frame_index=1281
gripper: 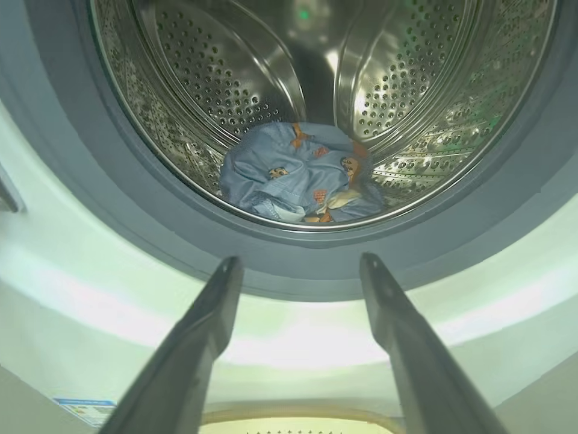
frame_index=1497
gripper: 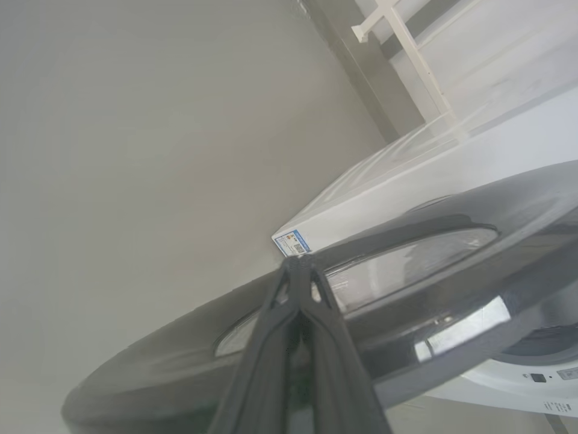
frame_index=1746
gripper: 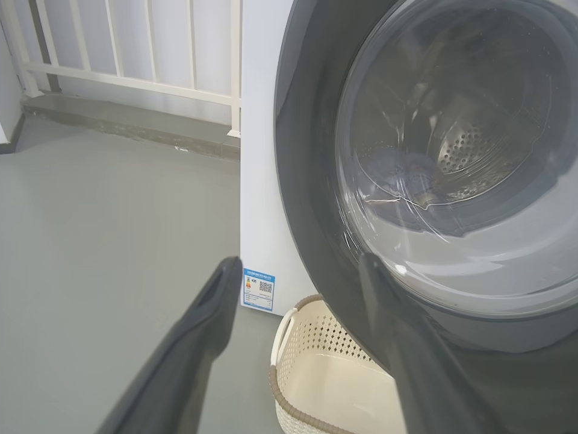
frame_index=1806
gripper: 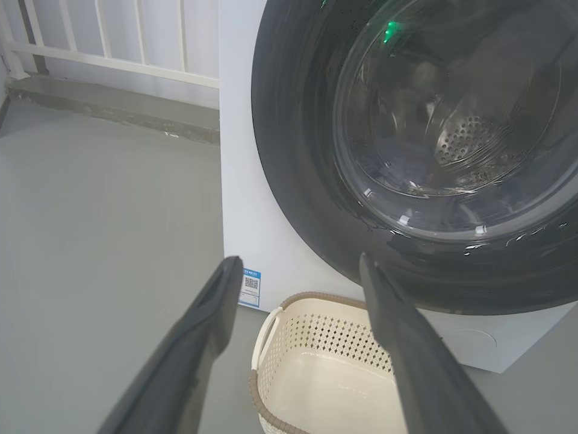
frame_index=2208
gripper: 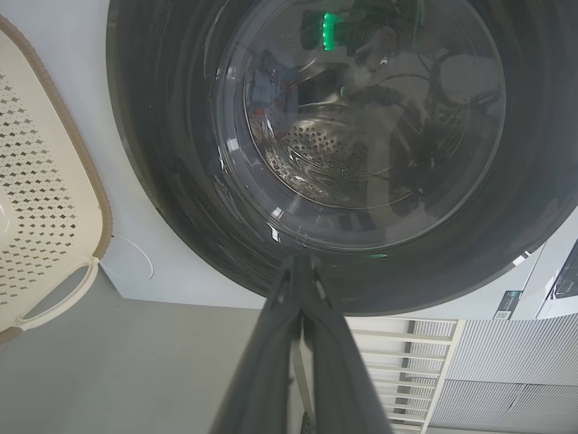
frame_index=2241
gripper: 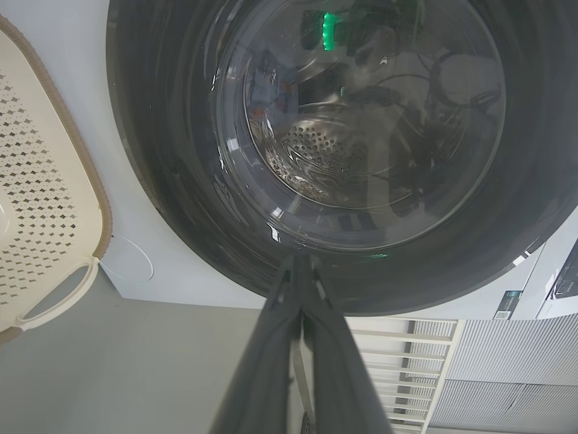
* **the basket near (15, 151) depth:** 14.6 in.
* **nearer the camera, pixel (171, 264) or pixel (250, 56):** Pixel (250, 56).
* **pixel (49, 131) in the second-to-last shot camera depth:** 13.8 in.
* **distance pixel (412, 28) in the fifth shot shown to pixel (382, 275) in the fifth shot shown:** 10.5 in.
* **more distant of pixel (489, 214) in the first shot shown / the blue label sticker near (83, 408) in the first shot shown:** The blue label sticker near (83, 408) in the first shot shown.
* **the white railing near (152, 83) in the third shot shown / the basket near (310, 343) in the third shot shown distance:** 41.2 in.
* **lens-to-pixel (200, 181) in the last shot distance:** 12.9 in.
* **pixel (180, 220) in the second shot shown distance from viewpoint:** 26.5 in.
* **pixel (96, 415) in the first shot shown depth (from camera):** 13.3 in.
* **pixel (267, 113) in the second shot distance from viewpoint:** 33.5 in.
